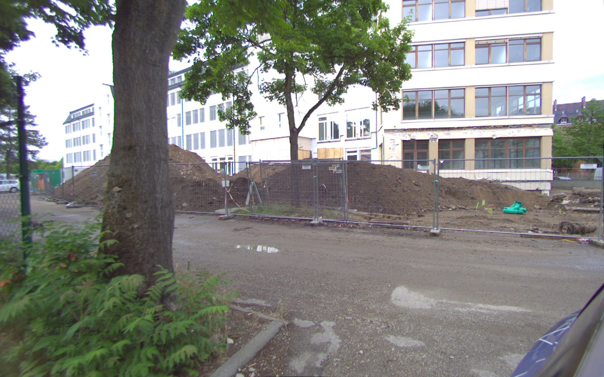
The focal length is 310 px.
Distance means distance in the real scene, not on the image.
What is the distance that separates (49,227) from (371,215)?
382 inches

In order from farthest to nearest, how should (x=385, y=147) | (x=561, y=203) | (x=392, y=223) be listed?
(x=385, y=147), (x=561, y=203), (x=392, y=223)

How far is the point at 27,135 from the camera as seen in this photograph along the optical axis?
2753 millimetres

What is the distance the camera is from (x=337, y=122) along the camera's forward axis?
35.5 meters

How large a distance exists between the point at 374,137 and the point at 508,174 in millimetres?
12661

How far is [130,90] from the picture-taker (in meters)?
2.64

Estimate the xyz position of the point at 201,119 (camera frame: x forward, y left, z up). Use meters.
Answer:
(50.82, 15.71, 10.20)

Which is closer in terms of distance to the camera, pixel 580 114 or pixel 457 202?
pixel 457 202

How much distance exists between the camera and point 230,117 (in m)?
14.5

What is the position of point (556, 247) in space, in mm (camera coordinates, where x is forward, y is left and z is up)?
(6793, -5630, -1308)

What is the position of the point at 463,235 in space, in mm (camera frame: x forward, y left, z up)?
(8230, -4358, -1277)

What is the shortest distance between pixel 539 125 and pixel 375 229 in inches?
957

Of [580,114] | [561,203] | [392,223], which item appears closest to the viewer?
[392,223]

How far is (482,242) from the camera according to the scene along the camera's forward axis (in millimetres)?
7403

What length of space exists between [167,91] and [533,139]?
30849mm

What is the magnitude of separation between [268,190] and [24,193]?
10348 millimetres

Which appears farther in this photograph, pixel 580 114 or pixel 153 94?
pixel 580 114

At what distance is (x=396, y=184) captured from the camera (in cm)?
1441

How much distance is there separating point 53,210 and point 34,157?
61 centimetres

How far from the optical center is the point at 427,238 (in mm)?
7789

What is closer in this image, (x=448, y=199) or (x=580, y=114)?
(x=448, y=199)

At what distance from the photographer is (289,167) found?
10.1m

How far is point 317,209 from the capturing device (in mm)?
11195
